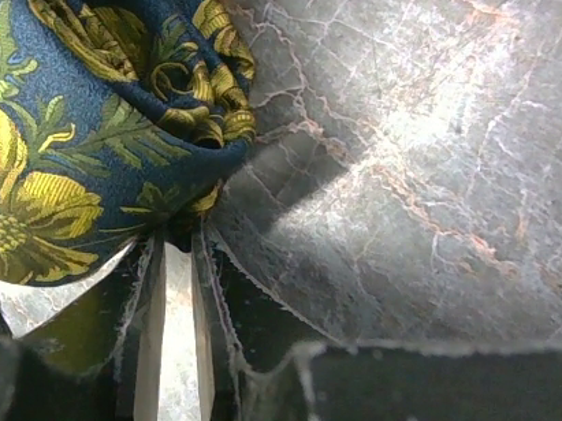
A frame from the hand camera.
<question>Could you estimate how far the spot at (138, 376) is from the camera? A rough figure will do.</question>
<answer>Around 0.08 m.</answer>
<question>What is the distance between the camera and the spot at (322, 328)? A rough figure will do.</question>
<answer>Around 0.14 m.</answer>
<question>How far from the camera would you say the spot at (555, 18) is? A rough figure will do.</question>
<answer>Around 0.11 m.</answer>
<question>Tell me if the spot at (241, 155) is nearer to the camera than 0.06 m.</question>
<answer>No.</answer>
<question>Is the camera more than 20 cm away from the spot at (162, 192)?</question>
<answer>No.</answer>
